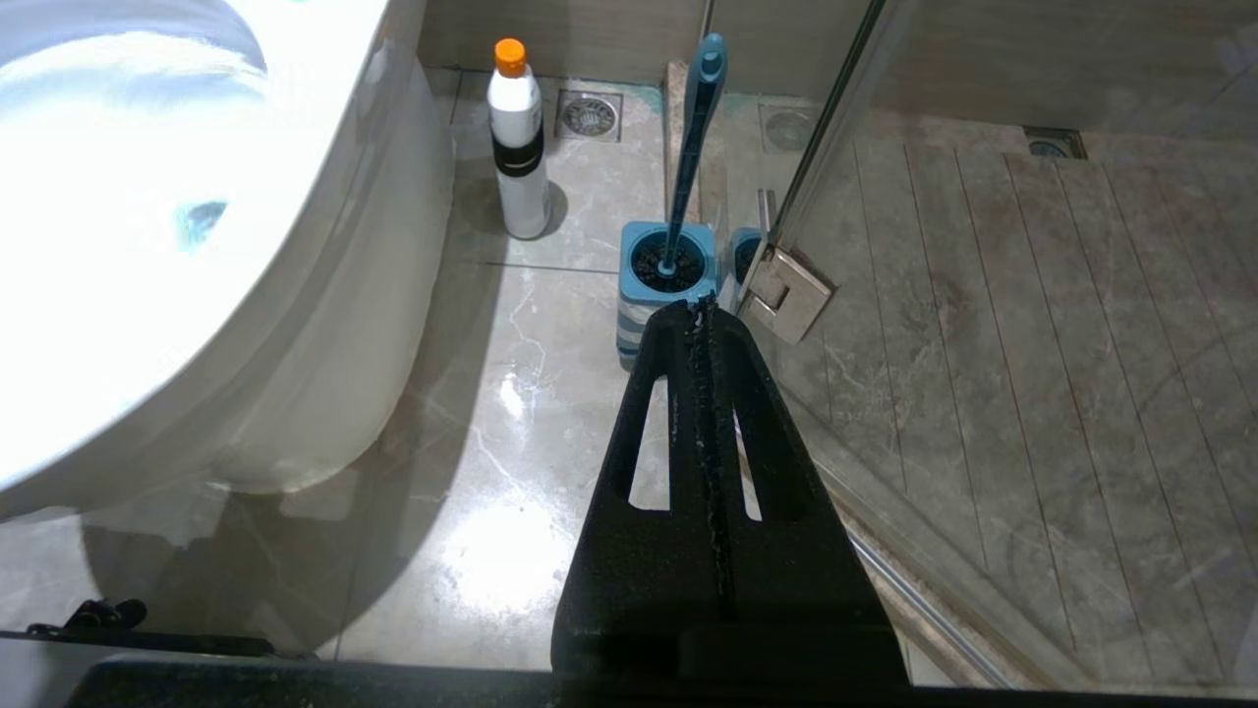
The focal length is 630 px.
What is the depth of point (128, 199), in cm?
55.0
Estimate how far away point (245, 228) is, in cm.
36.3
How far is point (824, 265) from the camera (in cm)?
44.3
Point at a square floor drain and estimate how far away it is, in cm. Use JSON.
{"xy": [587, 116], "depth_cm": 94.2}
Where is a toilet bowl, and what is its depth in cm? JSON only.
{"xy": [229, 153], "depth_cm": 55.3}
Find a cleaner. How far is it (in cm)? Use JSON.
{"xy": [513, 85], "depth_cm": 64.8}
